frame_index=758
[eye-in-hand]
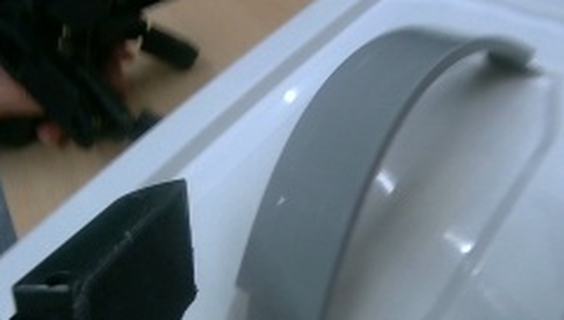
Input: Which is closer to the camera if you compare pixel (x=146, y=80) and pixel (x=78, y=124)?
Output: pixel (x=78, y=124)
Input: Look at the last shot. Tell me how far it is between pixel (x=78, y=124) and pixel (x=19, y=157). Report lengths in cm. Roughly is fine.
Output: 9
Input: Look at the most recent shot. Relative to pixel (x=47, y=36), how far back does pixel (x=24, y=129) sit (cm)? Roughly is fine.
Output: 5
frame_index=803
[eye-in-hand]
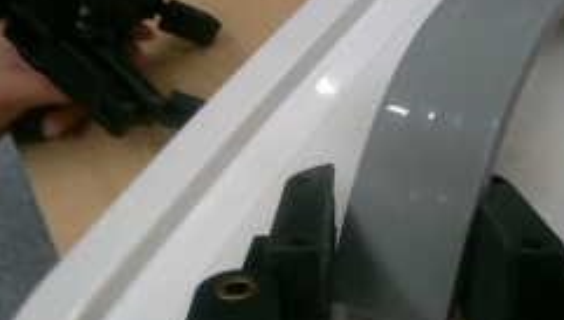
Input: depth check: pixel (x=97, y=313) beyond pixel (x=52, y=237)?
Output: No.
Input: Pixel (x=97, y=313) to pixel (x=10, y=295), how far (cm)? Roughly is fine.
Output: 106
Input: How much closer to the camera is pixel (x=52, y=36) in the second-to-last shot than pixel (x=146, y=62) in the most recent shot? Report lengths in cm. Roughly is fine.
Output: 5
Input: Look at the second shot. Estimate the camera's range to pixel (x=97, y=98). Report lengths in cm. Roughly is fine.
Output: 28
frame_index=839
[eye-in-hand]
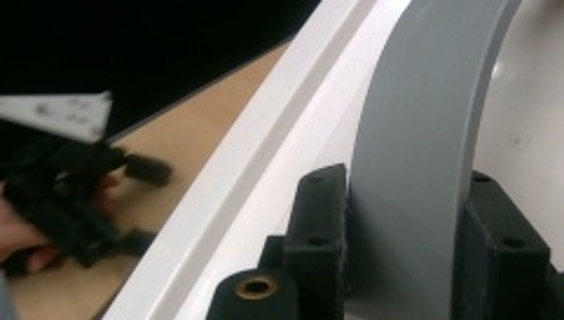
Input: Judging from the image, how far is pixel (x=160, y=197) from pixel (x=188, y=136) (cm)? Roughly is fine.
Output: 9
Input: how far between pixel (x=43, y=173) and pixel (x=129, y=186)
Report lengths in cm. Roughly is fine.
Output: 13
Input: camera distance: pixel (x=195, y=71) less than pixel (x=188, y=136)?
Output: No.
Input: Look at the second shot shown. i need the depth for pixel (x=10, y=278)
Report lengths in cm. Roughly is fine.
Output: 110
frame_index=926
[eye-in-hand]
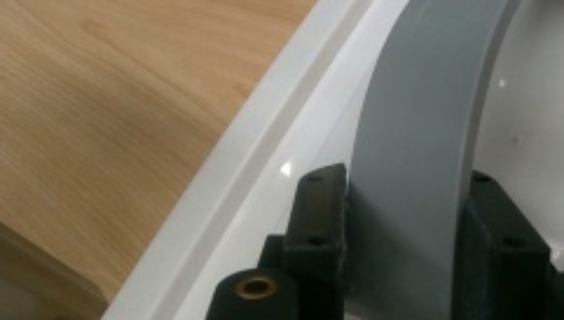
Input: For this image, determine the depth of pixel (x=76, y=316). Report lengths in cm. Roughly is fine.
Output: 18
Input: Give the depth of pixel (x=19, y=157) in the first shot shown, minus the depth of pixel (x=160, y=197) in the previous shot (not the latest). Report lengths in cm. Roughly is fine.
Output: -11
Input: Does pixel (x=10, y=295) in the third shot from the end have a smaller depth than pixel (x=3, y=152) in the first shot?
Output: No.
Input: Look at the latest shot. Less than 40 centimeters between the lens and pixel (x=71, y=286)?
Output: Yes.
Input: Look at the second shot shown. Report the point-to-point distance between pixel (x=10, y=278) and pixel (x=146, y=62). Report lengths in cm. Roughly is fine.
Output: 93
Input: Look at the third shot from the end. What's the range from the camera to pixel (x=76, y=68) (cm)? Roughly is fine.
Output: 28
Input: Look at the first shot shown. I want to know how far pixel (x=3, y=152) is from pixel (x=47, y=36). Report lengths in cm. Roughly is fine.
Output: 11
